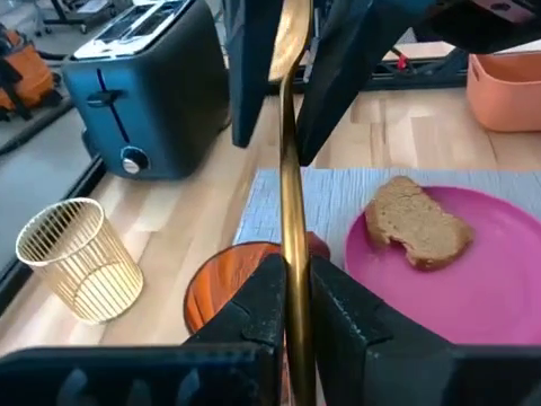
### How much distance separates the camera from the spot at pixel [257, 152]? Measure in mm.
529 millimetres

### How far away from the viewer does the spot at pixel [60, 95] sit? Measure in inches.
104.6 inches

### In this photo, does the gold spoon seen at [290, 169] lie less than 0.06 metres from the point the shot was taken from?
no

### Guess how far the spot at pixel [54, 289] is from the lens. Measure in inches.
12.9 inches

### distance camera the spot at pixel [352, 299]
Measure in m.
0.076 metres

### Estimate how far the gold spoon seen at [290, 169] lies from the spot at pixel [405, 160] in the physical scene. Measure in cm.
40.0 centimetres

